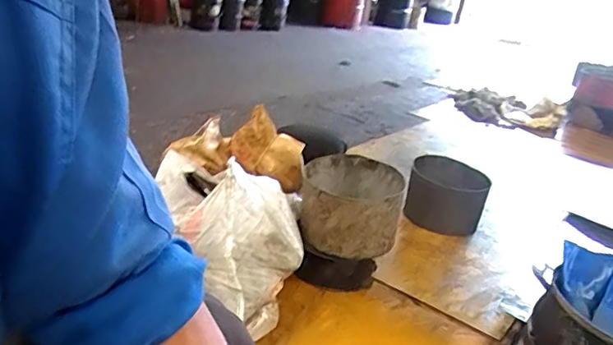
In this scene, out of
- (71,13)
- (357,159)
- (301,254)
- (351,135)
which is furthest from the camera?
(351,135)

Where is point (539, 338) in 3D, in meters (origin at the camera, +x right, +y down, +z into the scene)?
(0.441, 0.315, 0.969)

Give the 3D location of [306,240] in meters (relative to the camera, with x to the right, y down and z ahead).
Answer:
(-0.001, 0.181, 1.365)

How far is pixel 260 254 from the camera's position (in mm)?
1242

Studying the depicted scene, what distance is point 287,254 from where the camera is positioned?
4.262 feet

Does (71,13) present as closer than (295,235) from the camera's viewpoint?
Yes

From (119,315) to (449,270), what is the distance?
1.372m

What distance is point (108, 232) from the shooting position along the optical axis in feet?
1.026

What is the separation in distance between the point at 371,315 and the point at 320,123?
1.503 metres

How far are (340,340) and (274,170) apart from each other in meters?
0.523

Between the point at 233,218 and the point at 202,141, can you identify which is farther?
the point at 202,141

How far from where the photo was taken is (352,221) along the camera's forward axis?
1318 millimetres

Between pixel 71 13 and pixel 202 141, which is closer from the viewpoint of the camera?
pixel 71 13

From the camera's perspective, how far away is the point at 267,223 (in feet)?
4.175

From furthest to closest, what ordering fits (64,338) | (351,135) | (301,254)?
(351,135), (301,254), (64,338)

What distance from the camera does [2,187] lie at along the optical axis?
0.254 meters

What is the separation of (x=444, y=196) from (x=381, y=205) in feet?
1.581

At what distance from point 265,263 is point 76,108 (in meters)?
1.010

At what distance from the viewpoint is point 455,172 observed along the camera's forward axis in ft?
5.730

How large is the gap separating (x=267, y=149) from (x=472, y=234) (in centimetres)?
80.4

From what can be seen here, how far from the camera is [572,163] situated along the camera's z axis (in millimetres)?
2637

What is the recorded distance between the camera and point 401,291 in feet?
4.652

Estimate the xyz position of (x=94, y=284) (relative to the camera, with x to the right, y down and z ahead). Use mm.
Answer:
(-134, 71, 325)
